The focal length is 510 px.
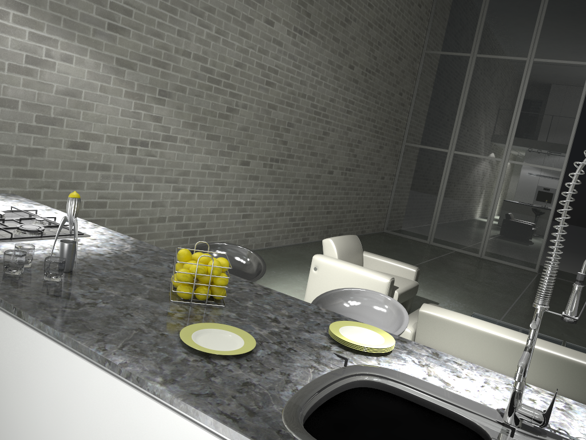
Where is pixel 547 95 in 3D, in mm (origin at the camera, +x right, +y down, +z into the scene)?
(4855, -2359, 9665)

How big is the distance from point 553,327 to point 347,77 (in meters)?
4.78

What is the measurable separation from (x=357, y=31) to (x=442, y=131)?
3.47m

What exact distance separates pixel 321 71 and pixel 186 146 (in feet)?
9.60

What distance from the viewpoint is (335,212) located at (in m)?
9.09

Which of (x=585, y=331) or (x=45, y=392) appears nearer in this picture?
(x=45, y=392)

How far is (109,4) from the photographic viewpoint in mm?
4332

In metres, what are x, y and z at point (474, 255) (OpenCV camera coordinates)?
(3.73, 0.74, 10.46)

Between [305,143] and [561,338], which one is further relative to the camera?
[305,143]

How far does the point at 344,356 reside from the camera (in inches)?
59.7

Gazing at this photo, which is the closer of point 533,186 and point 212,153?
point 212,153

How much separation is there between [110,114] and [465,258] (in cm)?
753

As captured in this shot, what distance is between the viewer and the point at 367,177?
9976mm

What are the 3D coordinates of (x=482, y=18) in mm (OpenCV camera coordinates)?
(3815, -4056, 10205)

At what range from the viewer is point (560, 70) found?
954 cm

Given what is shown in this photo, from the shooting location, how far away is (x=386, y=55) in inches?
369

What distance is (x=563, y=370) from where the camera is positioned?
2.89 m

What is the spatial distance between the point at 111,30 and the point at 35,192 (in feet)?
5.05

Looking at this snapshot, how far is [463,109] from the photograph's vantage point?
10.4m

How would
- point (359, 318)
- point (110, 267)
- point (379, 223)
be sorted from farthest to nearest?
point (379, 223)
point (359, 318)
point (110, 267)

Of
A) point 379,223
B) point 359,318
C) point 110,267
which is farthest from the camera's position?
point 379,223

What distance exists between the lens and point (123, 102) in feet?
15.4

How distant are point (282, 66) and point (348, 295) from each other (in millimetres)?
4809
